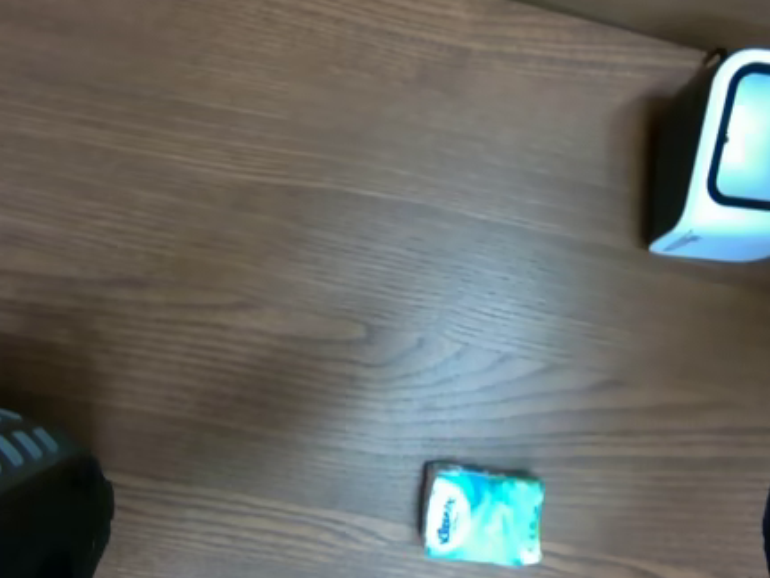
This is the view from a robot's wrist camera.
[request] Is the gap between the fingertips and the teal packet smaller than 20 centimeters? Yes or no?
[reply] No.
